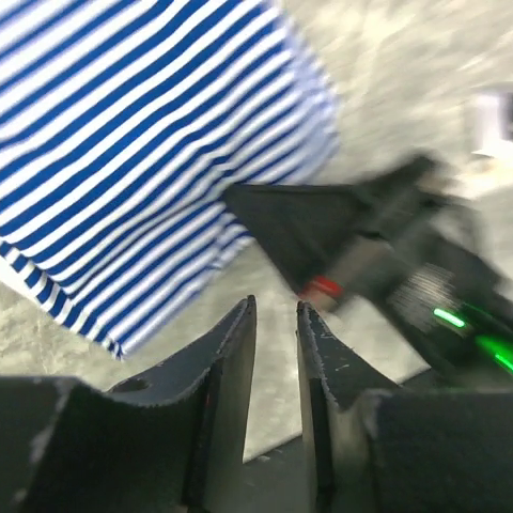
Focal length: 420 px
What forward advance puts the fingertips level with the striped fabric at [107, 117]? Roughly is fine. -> I'd say 11 cm.
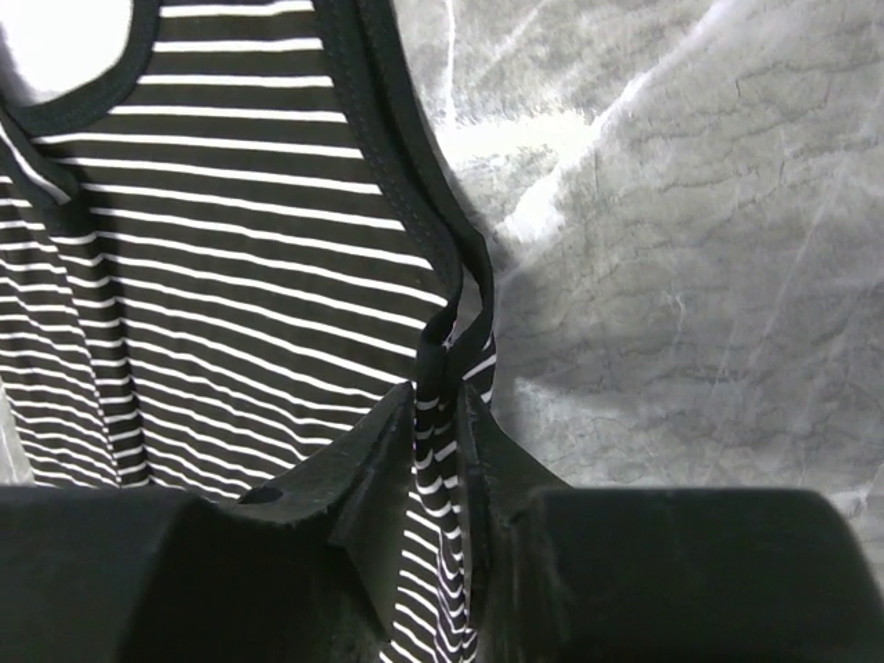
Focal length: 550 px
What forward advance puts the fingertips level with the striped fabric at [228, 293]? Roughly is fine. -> I'd say 5 cm.
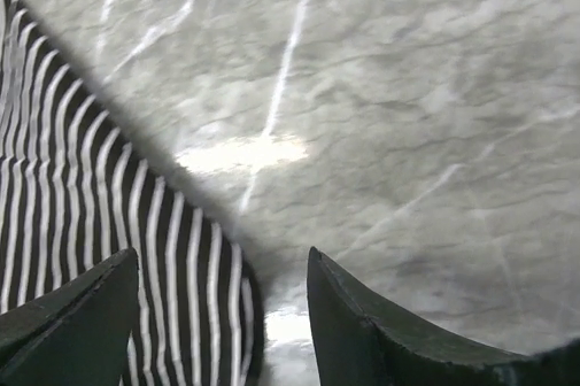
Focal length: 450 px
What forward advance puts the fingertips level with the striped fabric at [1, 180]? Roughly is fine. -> I'd say 10 cm.
